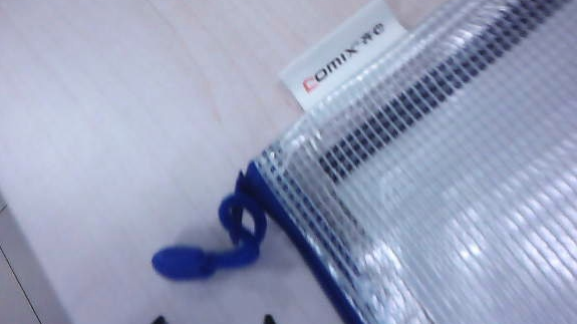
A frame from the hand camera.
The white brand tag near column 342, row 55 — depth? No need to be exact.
16 centimetres

